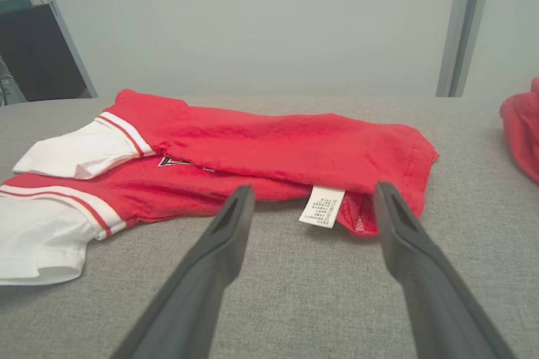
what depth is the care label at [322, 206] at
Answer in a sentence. The care label at [322, 206] has a depth from the camera of 208 millimeters.
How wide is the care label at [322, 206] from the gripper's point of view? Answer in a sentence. The real-world width of the care label at [322, 206] is close to 24 millimeters.
